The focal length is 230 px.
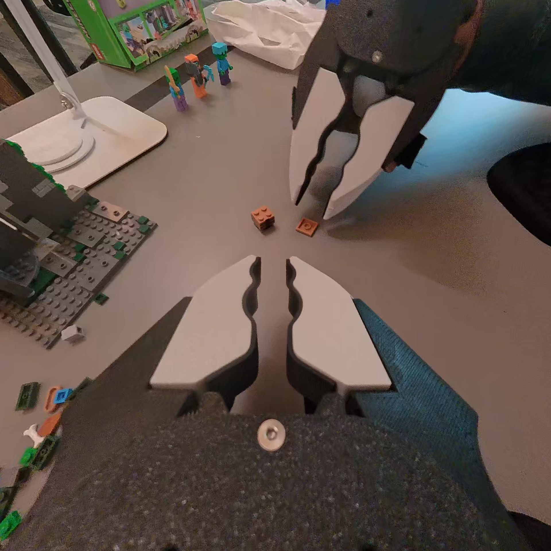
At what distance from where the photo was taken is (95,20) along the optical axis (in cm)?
33.5

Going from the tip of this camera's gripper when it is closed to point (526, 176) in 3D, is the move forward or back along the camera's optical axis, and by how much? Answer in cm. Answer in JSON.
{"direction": "forward", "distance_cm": 6.7}

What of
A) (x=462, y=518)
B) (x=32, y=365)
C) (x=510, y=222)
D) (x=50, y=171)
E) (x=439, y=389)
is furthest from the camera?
(x=50, y=171)

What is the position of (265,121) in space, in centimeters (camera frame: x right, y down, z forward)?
(-1.2, -19.9, 29.9)

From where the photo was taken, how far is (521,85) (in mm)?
198

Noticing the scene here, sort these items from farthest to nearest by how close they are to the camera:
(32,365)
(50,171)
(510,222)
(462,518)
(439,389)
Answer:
(50,171) > (510,222) > (32,365) > (439,389) > (462,518)

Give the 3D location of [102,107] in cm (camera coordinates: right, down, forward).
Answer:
(-24.4, -23.6, 32.5)

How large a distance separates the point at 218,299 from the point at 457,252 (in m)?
0.208

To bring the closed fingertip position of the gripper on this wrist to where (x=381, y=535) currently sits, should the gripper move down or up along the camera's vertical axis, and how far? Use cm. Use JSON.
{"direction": "down", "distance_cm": 5.1}

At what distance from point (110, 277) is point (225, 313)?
0.166 metres

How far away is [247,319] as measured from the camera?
3.28 inches

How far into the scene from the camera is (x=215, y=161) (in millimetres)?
266

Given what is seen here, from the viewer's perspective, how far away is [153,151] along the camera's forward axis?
0.918 feet

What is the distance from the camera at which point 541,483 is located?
0.415 ft

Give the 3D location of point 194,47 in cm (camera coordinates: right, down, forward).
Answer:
(-14.6, -41.1, 41.7)

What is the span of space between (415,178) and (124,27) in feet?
1.531

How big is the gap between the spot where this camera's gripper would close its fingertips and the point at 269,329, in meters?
0.058

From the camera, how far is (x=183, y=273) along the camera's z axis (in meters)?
0.199

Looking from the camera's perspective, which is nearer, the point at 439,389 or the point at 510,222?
the point at 439,389

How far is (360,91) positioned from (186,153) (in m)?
0.197

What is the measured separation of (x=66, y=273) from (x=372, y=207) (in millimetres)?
280

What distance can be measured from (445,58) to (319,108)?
77 millimetres

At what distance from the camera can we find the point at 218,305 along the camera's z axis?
90 mm

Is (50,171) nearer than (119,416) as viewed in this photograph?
No

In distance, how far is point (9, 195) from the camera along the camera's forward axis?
7.17 inches

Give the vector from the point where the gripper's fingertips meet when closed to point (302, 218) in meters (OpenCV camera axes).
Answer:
(0.027, -0.044, 0.073)

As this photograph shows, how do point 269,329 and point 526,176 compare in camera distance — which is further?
point 526,176
